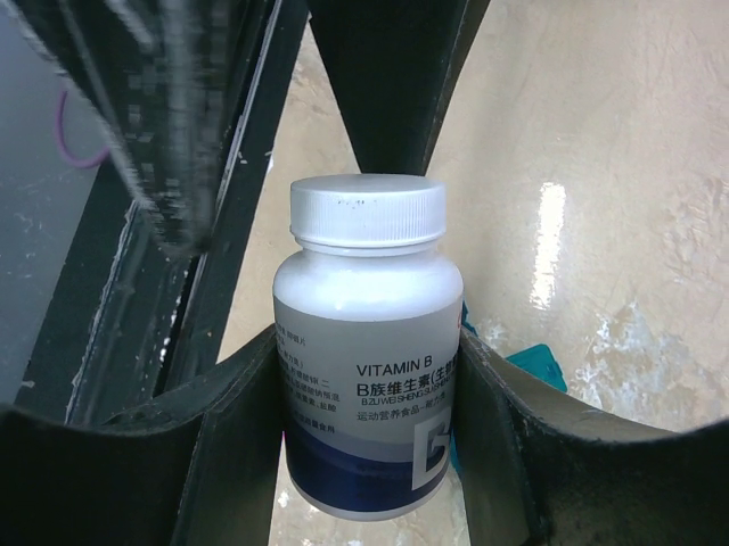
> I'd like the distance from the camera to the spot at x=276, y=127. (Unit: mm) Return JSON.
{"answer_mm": 363}
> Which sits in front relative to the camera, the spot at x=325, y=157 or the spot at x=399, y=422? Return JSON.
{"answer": "spot at x=399, y=422"}
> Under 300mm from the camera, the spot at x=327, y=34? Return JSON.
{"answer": true}
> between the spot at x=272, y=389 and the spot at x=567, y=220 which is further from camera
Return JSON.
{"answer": "spot at x=567, y=220"}
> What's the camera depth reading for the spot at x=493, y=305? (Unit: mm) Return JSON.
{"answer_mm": 292}
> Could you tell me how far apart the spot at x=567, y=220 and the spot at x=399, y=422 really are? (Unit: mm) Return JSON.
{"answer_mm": 236}
